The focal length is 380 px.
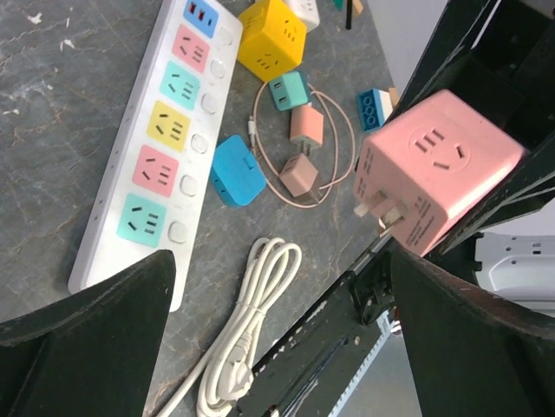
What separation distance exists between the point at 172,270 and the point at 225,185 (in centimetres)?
22.4

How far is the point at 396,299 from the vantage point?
0.459 feet

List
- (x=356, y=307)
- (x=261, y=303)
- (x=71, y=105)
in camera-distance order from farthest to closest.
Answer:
(x=356, y=307) > (x=261, y=303) > (x=71, y=105)

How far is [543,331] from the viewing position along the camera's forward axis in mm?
68

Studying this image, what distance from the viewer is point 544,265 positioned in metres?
0.418

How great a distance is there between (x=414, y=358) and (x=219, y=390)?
24.2cm

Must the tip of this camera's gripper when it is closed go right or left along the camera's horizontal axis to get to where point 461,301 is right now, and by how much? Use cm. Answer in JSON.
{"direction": "right", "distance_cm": 4.3}

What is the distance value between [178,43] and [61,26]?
0.296ft

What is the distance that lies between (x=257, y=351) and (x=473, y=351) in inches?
13.00

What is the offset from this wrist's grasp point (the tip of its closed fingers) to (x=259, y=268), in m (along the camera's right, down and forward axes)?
(-0.019, 0.040, 0.226)

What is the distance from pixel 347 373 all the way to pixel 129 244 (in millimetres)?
341

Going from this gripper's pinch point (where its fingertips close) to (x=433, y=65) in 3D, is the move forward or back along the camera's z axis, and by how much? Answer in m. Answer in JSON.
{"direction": "forward", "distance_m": 0.055}

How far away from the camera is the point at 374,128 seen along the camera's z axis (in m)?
0.600

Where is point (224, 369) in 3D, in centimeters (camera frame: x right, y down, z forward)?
(-4.5, 13.7, 32.0)

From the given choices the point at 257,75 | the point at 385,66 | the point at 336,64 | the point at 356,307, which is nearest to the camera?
the point at 257,75

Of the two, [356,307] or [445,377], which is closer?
[445,377]

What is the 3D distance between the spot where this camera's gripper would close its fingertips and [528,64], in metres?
0.167

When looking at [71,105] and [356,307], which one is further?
[356,307]

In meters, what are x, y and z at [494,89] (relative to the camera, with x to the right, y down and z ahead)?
(0.128, -0.070, 0.216)

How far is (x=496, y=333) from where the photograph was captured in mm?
73

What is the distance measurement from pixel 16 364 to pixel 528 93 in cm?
24.4

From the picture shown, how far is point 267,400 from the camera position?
1.263 feet

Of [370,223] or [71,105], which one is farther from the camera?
[370,223]

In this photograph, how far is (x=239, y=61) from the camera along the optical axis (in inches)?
16.70

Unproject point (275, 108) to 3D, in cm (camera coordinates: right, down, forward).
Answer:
(-0.3, -12.3, 46.1)

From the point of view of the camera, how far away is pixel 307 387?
42.3 centimetres

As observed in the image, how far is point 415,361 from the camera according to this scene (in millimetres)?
119
